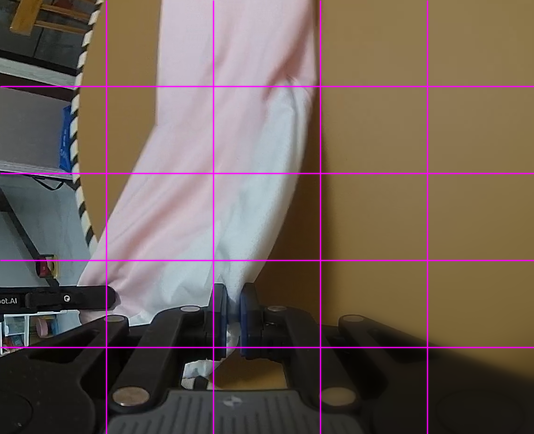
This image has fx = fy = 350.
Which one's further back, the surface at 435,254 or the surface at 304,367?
The surface at 435,254
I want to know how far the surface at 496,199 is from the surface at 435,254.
2.1 inches
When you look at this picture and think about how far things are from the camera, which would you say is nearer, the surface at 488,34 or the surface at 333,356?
The surface at 333,356
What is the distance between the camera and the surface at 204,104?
12.1 inches
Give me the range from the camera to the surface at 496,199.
7.3 inches
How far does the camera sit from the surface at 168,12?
14.6 inches
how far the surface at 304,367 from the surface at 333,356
0.4 inches
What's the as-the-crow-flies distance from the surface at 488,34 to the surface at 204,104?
9.8 inches
